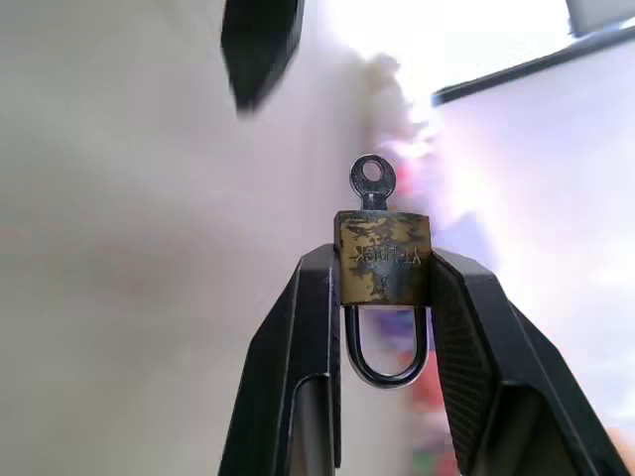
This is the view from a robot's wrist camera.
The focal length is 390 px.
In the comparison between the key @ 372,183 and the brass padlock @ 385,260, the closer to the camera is the brass padlock.
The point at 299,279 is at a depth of 8 centimeters.
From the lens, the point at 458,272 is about 8 centimeters away.
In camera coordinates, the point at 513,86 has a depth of 88 centimeters.
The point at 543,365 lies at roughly 6 centimeters from the camera.
